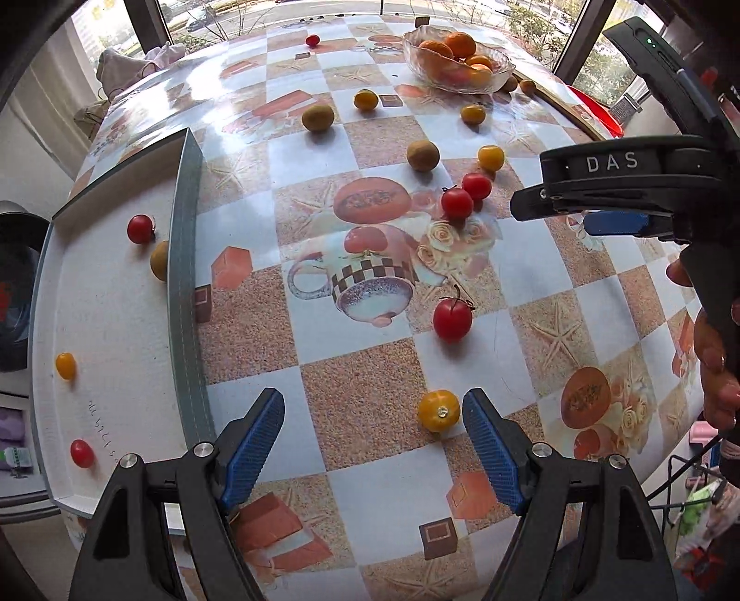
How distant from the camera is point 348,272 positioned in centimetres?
16.9

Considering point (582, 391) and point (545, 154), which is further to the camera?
point (582, 391)

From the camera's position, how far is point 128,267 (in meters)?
0.161

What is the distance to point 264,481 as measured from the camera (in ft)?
0.442

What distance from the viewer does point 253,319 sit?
160mm

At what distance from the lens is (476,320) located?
164mm

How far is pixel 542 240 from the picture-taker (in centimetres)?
18.2

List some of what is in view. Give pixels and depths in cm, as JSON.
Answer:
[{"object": "stemmed red tomato", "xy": [452, 318], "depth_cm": 14.6}, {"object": "yellow cherry tomato", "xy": [438, 410], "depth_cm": 13.1}, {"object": "white tray", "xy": [184, 259], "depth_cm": 15.0}]

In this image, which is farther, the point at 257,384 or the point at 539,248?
the point at 539,248

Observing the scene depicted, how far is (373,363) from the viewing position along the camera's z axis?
15.6 centimetres

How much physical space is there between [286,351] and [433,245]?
4.36 inches

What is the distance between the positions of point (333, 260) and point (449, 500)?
15.8cm

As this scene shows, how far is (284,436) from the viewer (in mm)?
143

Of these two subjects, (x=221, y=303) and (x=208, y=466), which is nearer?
(x=208, y=466)

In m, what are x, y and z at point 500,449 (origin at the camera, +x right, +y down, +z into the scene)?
(0.039, 0.041, 0.074)

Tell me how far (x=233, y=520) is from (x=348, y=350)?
131 millimetres

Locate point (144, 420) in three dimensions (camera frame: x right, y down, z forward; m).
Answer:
(-0.150, 0.069, 0.134)
